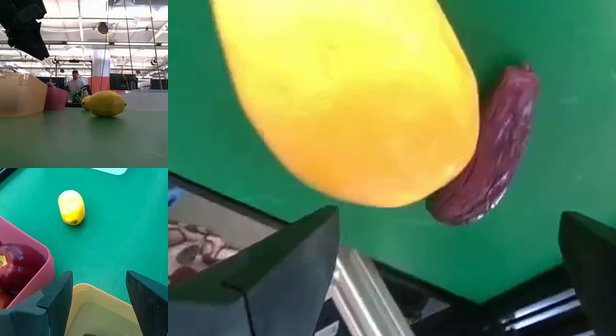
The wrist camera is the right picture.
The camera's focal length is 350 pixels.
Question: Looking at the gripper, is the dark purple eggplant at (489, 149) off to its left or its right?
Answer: Right for the dark purple eggplant at (489, 149).

